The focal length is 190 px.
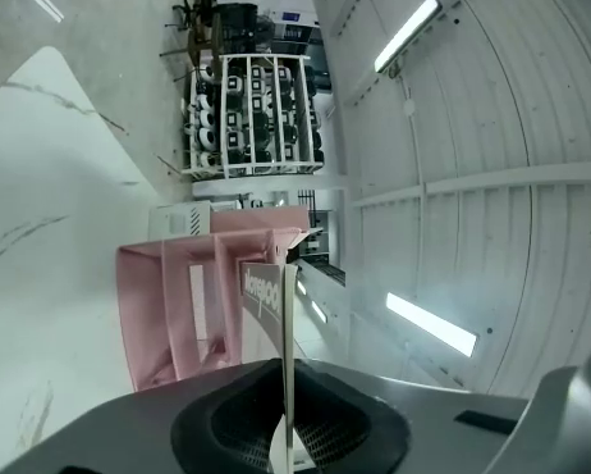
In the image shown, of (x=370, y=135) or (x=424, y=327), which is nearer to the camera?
(x=424, y=327)

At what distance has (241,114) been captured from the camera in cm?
276.6

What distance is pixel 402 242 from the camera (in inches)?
99.03

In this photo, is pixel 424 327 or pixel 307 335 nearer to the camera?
pixel 424 327

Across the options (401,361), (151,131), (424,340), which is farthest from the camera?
(401,361)

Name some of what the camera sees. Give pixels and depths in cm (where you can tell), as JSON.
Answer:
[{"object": "organizer", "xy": [160, 310], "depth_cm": 31.9}, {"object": "notebook", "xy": [265, 302]}]

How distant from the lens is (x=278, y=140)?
9.289 ft

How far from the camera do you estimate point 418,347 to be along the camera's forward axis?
2055mm

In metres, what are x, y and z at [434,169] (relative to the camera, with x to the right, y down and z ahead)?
(1.548, -0.787, 1.910)

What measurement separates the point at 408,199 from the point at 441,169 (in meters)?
0.617

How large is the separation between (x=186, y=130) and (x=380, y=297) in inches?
155.27

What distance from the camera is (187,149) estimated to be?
2602 mm

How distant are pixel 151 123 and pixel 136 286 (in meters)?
2.160

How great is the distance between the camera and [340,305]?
4382 mm

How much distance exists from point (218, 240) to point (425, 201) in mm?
2357

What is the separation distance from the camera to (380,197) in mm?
2677

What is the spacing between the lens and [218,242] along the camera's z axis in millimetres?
251

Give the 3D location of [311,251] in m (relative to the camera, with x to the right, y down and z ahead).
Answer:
(0.594, 0.536, 7.094)
